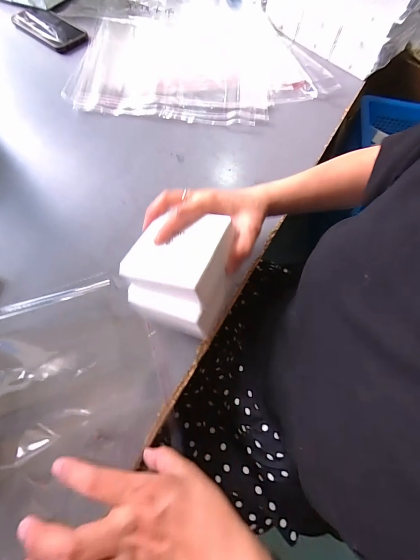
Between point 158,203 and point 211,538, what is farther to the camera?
point 158,203

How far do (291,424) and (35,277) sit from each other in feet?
1.33

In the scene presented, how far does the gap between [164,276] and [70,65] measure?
22.92 inches

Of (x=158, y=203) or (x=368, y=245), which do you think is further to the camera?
(x=158, y=203)

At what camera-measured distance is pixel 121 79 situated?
2.045 feet

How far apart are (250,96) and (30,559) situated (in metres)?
0.86

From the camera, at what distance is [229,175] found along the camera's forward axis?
18.76 inches

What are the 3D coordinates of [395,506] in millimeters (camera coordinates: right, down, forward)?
(94, 110, 172)

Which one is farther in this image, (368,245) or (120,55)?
(120,55)

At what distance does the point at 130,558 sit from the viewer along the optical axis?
0.817 feet

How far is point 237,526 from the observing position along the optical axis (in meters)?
0.27

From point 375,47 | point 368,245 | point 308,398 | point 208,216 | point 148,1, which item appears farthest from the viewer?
point 148,1

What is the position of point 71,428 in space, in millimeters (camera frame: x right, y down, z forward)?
(-156, 158, 377)

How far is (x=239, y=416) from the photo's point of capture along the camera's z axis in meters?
0.43

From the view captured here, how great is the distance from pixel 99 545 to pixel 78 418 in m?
0.16

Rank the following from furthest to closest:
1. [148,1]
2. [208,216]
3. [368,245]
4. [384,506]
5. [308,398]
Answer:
[148,1], [208,216], [308,398], [368,245], [384,506]

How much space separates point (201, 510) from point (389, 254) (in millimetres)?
238

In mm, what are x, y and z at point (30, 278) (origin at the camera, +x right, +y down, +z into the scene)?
(-273, -12, 465)

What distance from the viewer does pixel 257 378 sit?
0.41 m

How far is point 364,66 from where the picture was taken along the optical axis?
533 mm

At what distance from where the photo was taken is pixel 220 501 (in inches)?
10.88

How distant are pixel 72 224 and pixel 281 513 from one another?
19.27 inches

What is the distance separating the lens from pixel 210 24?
0.64 metres
